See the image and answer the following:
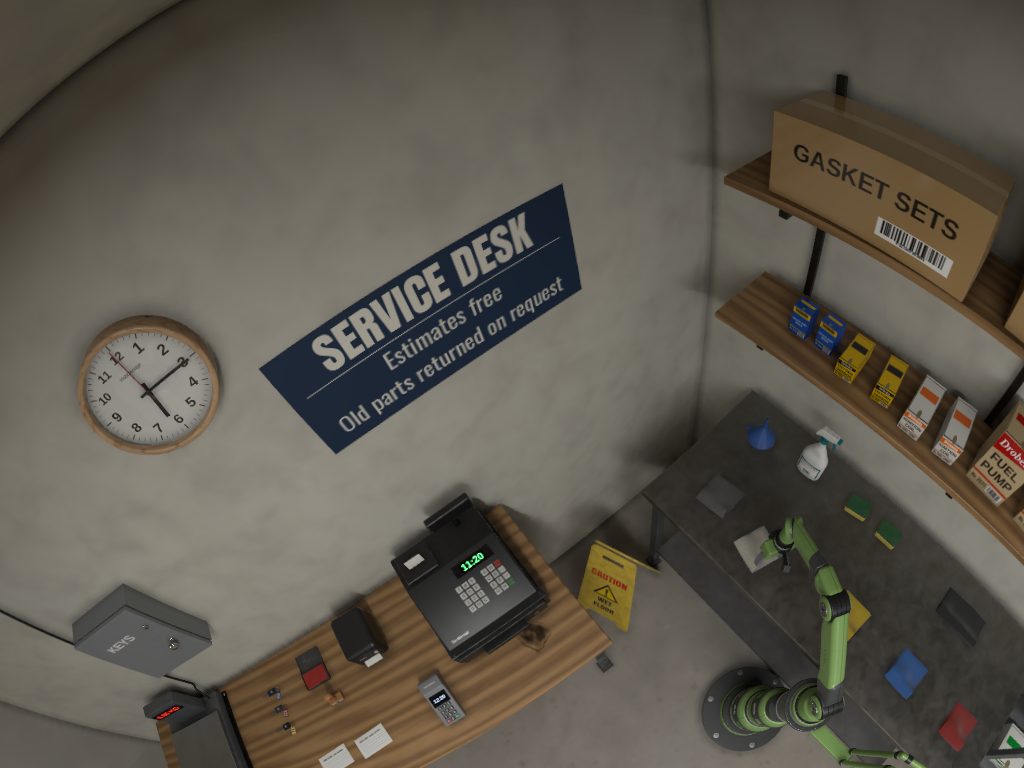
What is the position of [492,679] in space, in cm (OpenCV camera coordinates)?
(-6.2, 93.4, 132.1)

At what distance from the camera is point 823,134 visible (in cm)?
70.7

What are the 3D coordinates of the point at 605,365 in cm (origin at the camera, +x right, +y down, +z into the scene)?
(31.9, -6.3, 161.7)

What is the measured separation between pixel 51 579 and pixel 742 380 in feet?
8.218

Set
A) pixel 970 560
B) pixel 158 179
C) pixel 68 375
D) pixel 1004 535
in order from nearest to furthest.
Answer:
pixel 158 179
pixel 68 375
pixel 1004 535
pixel 970 560

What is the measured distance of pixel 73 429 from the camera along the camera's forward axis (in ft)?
2.244

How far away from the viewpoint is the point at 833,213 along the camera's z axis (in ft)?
2.619

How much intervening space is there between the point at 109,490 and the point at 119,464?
0.087 metres

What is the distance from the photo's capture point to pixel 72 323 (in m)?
0.598

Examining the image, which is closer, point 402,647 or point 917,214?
point 917,214

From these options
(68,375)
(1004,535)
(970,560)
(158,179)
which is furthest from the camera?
(970,560)

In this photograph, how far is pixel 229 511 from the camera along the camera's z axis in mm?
1044

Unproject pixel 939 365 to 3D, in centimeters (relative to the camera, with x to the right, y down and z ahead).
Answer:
(118.9, -5.1, 96.3)

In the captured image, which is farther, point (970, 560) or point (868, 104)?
point (970, 560)

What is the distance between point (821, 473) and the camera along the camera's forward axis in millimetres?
1454

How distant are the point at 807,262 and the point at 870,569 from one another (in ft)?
3.457

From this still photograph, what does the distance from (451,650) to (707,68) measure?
1866 mm

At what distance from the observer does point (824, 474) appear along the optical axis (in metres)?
1.498

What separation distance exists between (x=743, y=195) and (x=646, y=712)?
2.185m

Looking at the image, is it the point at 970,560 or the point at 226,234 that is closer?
the point at 226,234

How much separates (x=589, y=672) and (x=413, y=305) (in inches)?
76.14

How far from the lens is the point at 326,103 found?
68.1cm

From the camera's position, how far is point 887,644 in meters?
1.060
